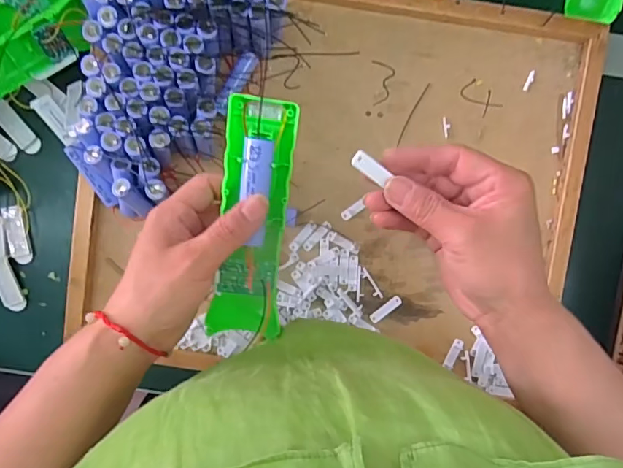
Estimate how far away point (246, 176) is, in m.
0.298
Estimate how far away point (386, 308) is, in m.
0.494
